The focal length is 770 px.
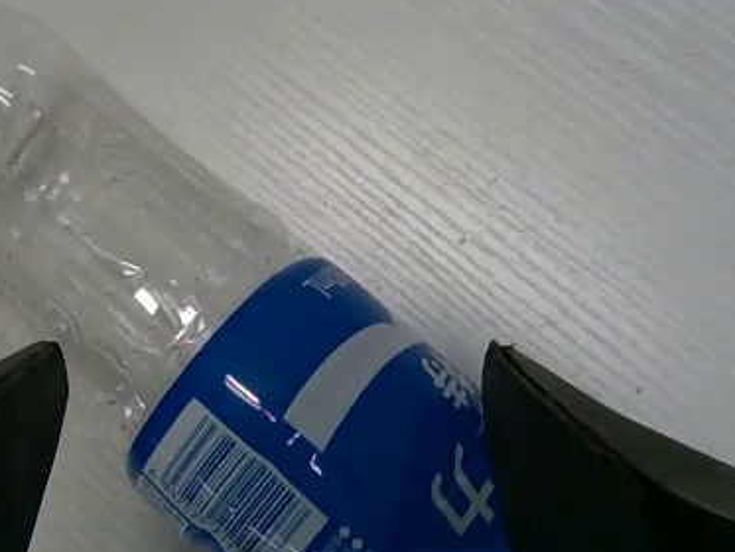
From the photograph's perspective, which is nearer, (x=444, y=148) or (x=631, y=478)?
(x=631, y=478)

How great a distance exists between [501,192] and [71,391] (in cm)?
12.6

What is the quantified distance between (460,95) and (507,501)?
109 millimetres

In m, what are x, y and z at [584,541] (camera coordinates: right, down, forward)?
(0.027, 0.033, 0.099)

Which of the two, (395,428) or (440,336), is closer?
(395,428)

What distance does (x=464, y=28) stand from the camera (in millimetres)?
202

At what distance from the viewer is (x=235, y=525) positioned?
0.132m

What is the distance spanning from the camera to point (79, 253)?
208 mm

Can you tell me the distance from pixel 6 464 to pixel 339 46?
0.136 metres

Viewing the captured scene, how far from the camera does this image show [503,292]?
197 millimetres

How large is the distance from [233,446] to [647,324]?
0.112m

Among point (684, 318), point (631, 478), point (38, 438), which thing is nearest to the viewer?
point (631, 478)

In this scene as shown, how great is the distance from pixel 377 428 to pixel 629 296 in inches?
3.50

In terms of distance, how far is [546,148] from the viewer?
0.651 ft

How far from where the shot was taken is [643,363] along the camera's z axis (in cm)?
19.3

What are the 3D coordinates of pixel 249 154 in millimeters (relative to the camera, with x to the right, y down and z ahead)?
(-32, -32, 205)

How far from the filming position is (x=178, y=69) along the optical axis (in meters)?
0.209

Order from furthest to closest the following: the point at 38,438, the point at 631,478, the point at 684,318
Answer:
the point at 684,318, the point at 38,438, the point at 631,478

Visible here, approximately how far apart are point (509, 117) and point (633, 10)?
41mm

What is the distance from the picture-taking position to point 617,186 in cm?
19.6

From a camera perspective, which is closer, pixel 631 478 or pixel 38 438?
pixel 631 478

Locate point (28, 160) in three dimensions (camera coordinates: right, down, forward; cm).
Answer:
(-9.6, -3.3, 21.1)

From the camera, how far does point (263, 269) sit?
0.665ft
